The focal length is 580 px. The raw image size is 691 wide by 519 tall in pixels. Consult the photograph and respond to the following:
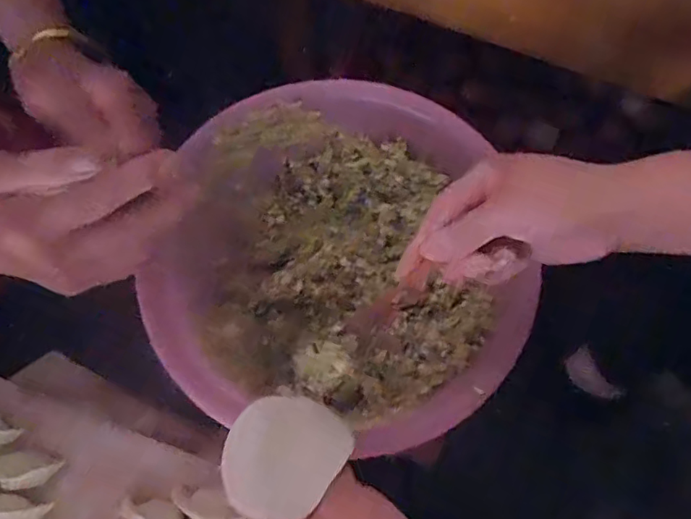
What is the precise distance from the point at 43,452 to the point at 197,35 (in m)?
0.499

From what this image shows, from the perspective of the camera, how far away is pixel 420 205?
495mm

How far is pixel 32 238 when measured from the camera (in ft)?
1.031

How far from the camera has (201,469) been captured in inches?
16.90

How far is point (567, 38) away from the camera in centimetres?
50.1

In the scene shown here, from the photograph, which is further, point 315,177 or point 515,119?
point 515,119

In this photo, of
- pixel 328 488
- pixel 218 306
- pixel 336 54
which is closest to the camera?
pixel 328 488

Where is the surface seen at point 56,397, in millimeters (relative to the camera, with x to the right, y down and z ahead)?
(-235, 112, 470)

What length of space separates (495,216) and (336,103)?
21.0 cm

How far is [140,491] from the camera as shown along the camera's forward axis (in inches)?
16.61

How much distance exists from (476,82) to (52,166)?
578 mm

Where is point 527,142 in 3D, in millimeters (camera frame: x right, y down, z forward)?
(247, -158, 786)

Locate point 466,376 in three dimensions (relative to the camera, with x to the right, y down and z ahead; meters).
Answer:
(0.088, 0.084, 0.417)

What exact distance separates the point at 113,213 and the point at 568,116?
2.027 ft

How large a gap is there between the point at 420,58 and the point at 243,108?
1.189ft

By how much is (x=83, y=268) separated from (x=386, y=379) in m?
0.239

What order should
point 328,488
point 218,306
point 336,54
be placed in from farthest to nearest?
1. point 336,54
2. point 218,306
3. point 328,488

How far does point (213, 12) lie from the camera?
689 millimetres

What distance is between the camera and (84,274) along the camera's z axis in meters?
0.348

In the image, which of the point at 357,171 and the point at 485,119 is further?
the point at 485,119

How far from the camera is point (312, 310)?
506 millimetres

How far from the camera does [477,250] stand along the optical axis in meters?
0.342
